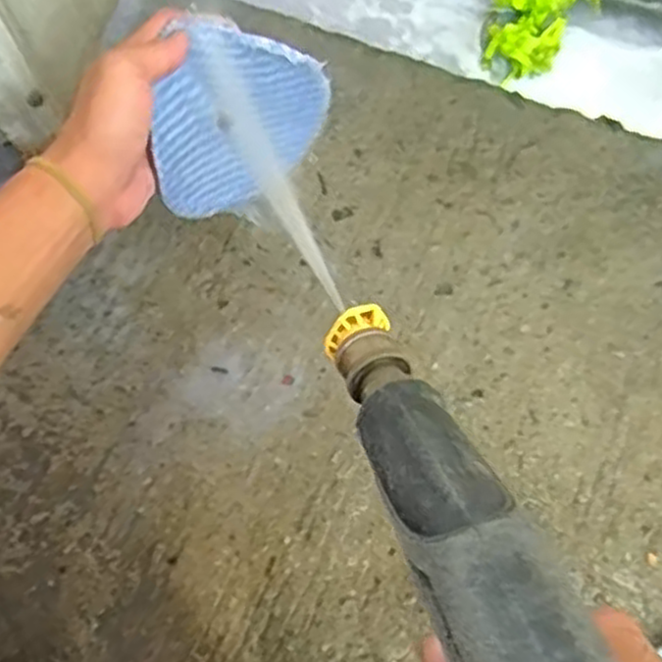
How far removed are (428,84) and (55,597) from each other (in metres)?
0.49

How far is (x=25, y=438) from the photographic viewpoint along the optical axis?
0.56 meters

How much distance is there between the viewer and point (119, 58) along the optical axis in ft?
1.37

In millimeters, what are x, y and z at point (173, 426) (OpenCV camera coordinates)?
(-117, 70, 568)

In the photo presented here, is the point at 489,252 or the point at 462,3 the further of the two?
the point at 462,3

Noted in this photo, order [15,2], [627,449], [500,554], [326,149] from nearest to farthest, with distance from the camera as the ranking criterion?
1. [500,554]
2. [15,2]
3. [627,449]
4. [326,149]

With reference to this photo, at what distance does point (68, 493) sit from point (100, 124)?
0.885 ft

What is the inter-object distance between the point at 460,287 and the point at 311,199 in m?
0.14

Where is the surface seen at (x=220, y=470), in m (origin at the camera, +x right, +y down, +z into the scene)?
(-0.081, 0.102, 0.560)

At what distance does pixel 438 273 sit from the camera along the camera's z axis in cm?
60.4

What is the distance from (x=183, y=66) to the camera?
0.47 metres

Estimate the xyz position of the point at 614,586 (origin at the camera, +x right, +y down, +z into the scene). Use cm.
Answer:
(19.9, 18.0, 53.2)

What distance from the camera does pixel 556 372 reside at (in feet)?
1.90

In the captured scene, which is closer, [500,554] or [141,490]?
[500,554]

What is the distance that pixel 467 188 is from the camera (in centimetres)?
62.4

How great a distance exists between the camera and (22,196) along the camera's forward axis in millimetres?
401

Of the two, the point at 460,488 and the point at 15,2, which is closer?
the point at 460,488

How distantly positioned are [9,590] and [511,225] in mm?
461

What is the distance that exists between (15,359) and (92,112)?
23.9 centimetres

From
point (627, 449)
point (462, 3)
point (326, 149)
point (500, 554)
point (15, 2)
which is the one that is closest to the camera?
point (500, 554)

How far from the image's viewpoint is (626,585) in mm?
534

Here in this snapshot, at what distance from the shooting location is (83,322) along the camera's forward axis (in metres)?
0.59
